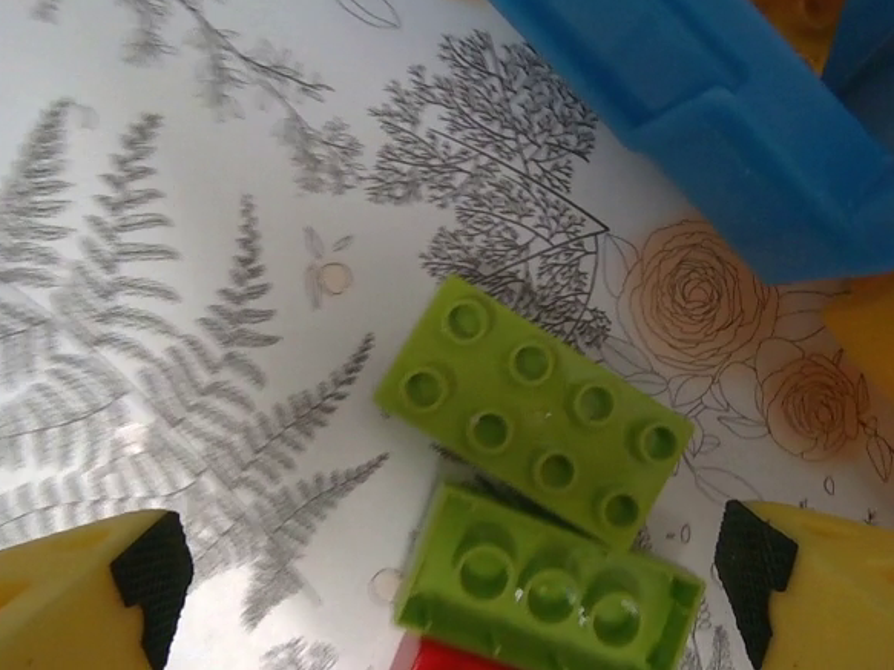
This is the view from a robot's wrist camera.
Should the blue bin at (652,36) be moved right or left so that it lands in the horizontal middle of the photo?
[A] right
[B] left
B
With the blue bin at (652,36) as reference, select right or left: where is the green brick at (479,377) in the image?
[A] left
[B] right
A
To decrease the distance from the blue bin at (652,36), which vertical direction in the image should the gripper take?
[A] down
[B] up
B
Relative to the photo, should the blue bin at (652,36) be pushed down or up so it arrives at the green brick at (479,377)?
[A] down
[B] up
A
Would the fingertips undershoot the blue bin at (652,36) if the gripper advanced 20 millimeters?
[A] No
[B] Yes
B
